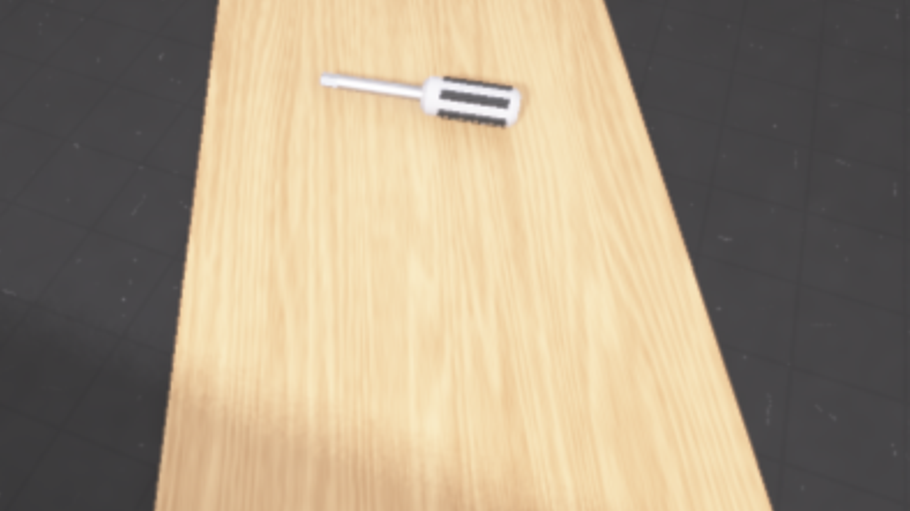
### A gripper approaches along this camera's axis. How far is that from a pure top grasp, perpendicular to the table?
36 deg.

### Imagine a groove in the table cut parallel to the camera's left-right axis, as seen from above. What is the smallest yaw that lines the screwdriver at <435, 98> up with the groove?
9 deg.

